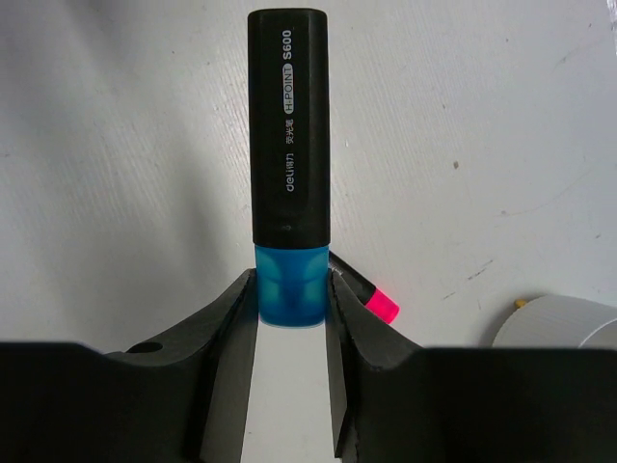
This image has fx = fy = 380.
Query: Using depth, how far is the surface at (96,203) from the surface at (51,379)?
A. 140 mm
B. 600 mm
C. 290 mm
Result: C
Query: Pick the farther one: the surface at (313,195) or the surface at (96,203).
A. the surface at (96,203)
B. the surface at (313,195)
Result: A
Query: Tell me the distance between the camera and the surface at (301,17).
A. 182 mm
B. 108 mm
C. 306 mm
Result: B
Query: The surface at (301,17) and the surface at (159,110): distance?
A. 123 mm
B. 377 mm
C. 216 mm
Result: C
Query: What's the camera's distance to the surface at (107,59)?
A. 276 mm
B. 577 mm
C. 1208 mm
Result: A
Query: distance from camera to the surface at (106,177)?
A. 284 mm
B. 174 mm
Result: A
